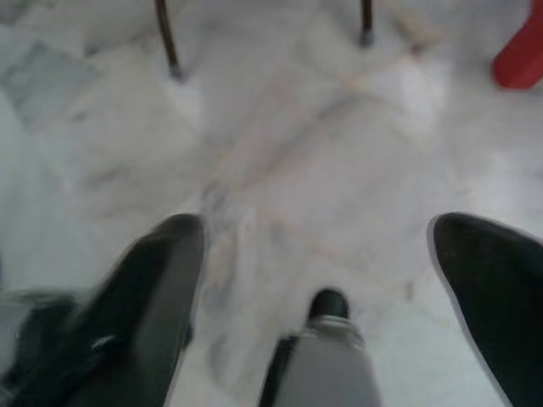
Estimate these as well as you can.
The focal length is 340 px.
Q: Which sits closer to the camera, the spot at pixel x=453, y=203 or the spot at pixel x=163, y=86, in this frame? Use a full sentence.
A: Measured from the camera, the closer of the spot at pixel x=453, y=203 and the spot at pixel x=163, y=86 is the spot at pixel x=453, y=203.
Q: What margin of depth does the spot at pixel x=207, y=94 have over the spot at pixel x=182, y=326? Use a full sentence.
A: From the viewpoint, the spot at pixel x=207, y=94 is farther than the spot at pixel x=182, y=326 by approximately 68.3 cm.
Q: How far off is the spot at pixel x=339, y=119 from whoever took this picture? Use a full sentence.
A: The spot at pixel x=339, y=119 sits 67.2 cm from the camera.
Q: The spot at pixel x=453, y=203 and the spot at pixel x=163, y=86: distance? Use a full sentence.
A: The distance separating the spot at pixel x=453, y=203 and the spot at pixel x=163, y=86 is roughly 65.9 cm.
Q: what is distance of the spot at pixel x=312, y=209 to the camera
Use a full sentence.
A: In this image, the depth of the spot at pixel x=312, y=209 is roughly 65.6 cm.
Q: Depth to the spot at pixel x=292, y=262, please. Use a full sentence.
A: The spot at pixel x=292, y=262 has a depth from the camera of 65.0 cm.
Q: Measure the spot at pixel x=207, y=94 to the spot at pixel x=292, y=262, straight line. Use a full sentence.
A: The real-world distance between the spot at pixel x=207, y=94 and the spot at pixel x=292, y=262 is approximately 41.2 cm.
